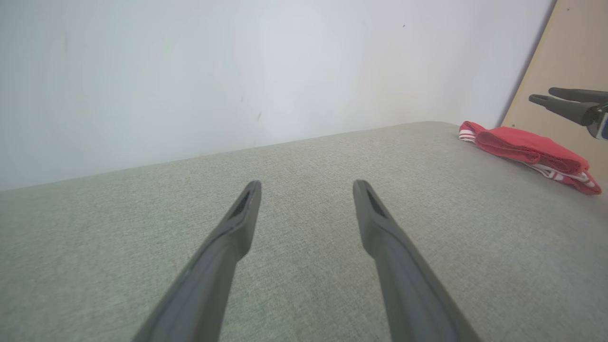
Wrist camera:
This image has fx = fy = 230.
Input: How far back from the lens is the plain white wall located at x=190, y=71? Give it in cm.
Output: 37.2
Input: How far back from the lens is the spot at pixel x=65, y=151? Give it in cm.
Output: 33.1
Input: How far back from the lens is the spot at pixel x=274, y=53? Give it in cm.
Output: 43.2
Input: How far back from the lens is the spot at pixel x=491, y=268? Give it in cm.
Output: 16.8
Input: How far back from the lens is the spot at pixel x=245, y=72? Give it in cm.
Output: 42.0
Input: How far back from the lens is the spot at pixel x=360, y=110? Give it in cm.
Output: 61.1
